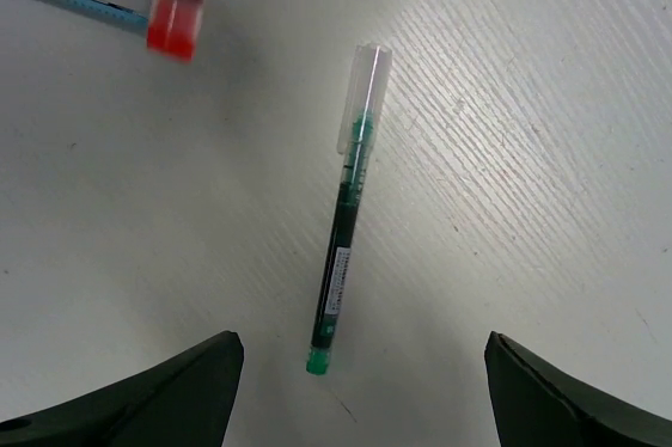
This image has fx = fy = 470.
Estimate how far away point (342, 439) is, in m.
0.222
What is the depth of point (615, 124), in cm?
19.3
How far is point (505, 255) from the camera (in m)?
0.204
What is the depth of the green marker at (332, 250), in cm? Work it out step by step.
Actual size ≈ 14.2 cm
Endpoints: (308, 370), (375, 46)
Size in the image = √((375 − 308)² + (370 − 46)²) = 331 px
Distance from the camera = focal length × actual size / size in the image = 470 × 14.2 / 331 = 20.2 cm
